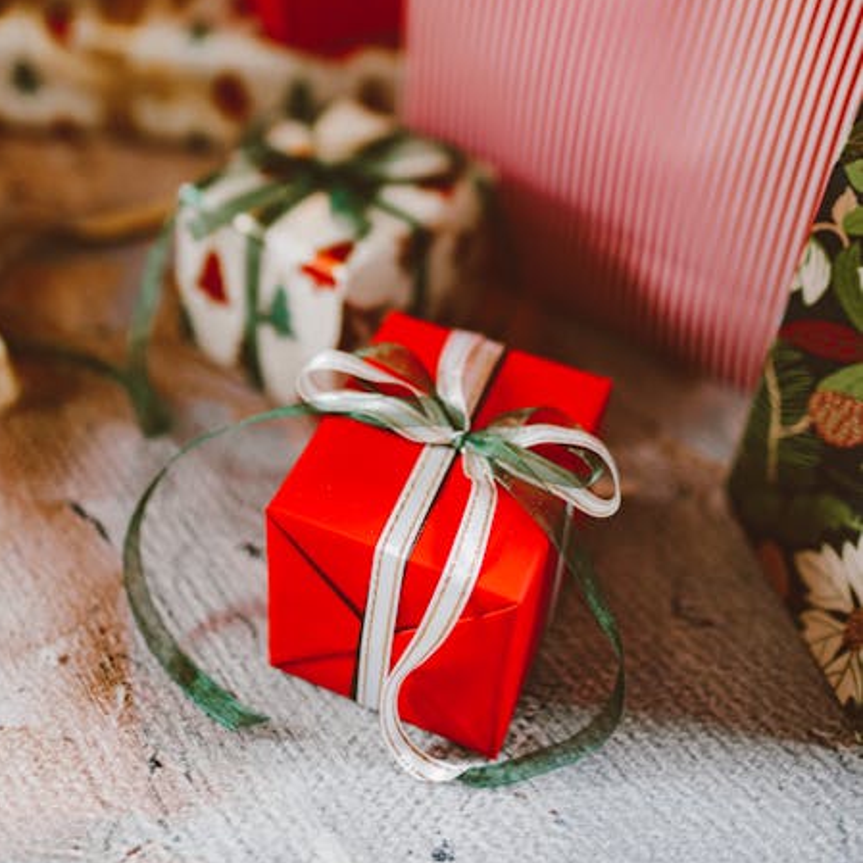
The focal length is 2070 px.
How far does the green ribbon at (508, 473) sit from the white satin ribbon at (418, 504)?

approx. 0.026m

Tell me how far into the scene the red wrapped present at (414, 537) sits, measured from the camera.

approx. 0.525m

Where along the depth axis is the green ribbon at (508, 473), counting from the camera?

approx. 0.541m

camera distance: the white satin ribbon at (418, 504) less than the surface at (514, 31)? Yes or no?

yes

